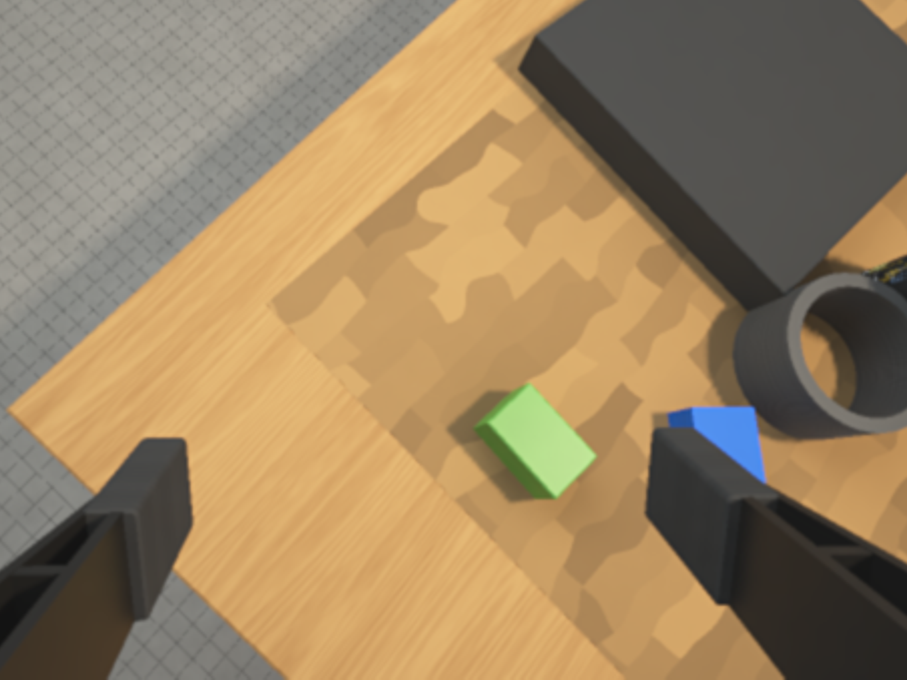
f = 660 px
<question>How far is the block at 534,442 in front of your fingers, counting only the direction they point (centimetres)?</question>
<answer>Something like 19.9 centimetres.</answer>
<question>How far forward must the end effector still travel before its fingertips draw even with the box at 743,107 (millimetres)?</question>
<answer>Roughly 308 millimetres ahead of the tips.</answer>
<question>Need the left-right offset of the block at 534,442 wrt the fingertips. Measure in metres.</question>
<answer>Roughly 0.077 metres to the right for the block at 534,442.</answer>
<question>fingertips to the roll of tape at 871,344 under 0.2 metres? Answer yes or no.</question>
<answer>no</answer>
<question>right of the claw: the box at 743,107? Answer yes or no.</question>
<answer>yes</answer>
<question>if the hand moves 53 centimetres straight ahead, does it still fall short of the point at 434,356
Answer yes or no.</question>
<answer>no</answer>
